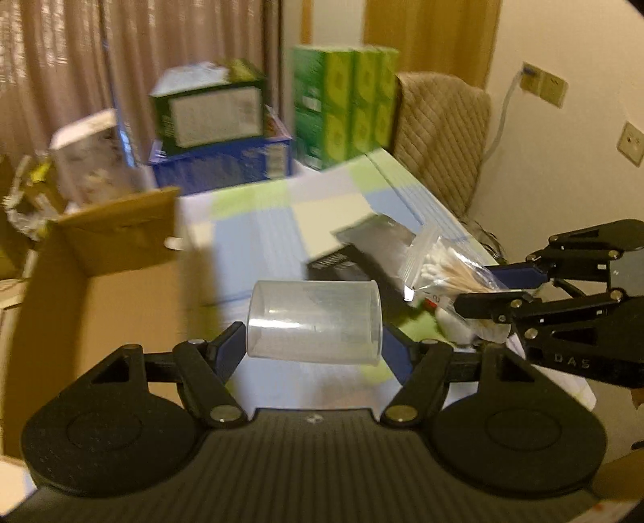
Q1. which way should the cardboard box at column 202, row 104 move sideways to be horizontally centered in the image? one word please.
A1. right

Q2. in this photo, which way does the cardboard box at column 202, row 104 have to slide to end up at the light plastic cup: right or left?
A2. right

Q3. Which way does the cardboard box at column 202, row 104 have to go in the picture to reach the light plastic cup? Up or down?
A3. down

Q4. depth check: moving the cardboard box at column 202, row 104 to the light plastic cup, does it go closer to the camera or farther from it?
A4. closer

